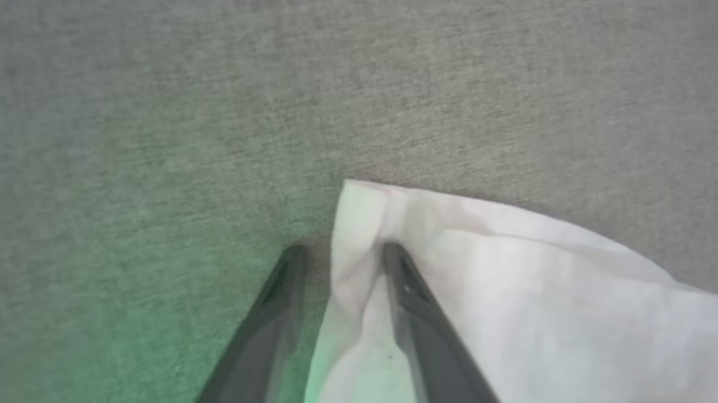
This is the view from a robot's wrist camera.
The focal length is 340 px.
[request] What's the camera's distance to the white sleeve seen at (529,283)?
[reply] 0.116 metres
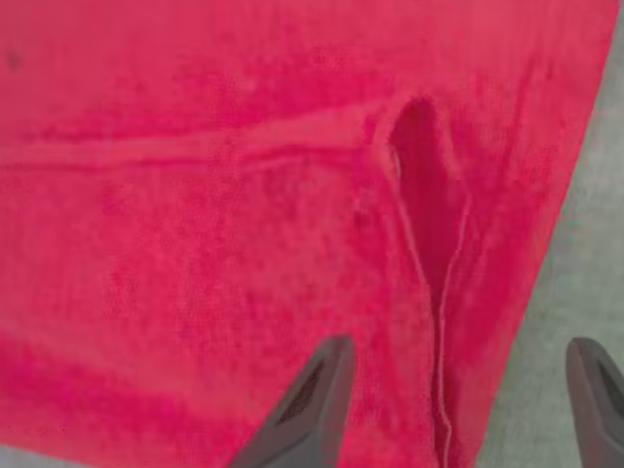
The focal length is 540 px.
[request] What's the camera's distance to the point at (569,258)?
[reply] 0.125 metres
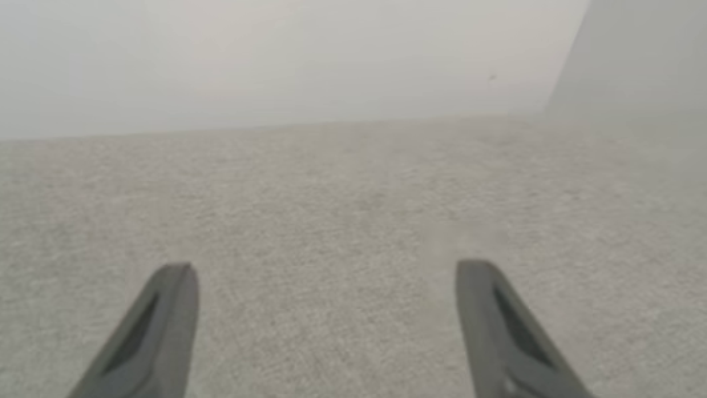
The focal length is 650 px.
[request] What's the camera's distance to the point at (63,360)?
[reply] 0.202 metres
